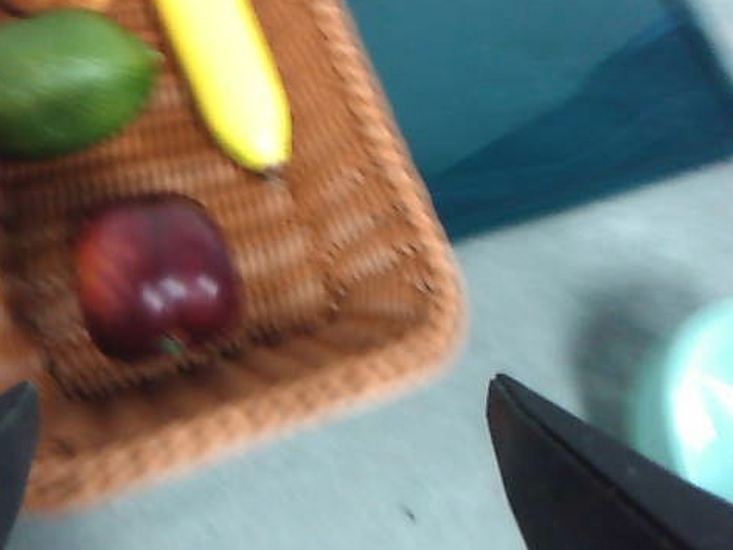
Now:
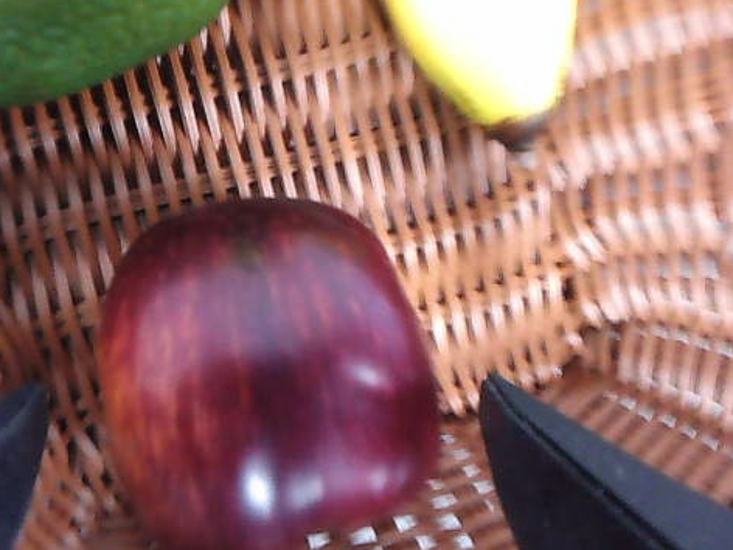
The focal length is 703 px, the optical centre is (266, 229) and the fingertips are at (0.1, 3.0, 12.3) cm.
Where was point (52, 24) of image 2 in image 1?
[58, 112]
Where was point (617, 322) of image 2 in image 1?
[349, 287]
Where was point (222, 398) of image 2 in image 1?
[137, 263]
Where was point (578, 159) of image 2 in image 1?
[317, 204]
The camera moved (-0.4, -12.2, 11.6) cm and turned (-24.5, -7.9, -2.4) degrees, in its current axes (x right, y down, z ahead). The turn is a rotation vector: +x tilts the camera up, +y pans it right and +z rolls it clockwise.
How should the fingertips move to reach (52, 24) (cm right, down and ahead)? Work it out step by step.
Match in image 1: (58, 112)
Lens distortion: small
With the camera's turn undone = (58, 112) rotated by (24.5, 7.9, 2.4) degrees = (145, -242)
Parallax in y = -242 - 24 = -266 px
Pixels from centre = -242 - 229 = -471 px
Depth = (focal length * move down - pixels from centre * move ahead) / parallax = (703 * (-12.2) - (-471) * 11.6) / (-266) = (-8576.6 - (-5463.6)) / (-266) = -3113 / (-266) = 11.7 cm
Right of the camera = (x - centre x) * depth / focal length = (52 - 266) * 11.7 / 703 = -3.6 cm
Down from the camera = (y - centre y) * depth / focal length = (24 - 229) * 11.7 / 703 = -3.4 cm
From the fingertips = (right, down, depth) - fingertips = (-3.6, -3.4, 11.7) - (0.1, 3.0, 12.3) = (-3.7, -6.4, -0.6) cm
Between the fingers? no
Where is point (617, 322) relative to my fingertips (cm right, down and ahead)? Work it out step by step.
Match in image 1: (349, 287)
Lens distortion: small
With the camera's turn undone = (349, 287) rotated by (24.5, 7.9, 2.4) degrees = (463, -21)
Parallax in y = -21 - 322 = -343 px
Pixels from centre = -21 - 229 = -250 px
Depth = (focal length * move down - pixels from centre * move ahead) / parallax = (703 * (-12.2) - (-250) * 11.6) / (-343) = (-8576.6 - (-2900)) / (-343) = -5676.6 / (-343) = 16.5 cm
Right of the camera = (x - centre x) * depth / focal length = (617 - 266) * 16.5 / 703 = 8.2 cm
Down from the camera = (y - centre y) * depth / focal length = (322 - 229) * 16.5 / 703 = 2.2 cm
From the fingertips = (right, down, depth) - fingertips = (8.2, 2.2, 16.5) - (0.1, 3.0, 12.3) = (8.1, -0.8, 4.2) cm
Between the fingers? no
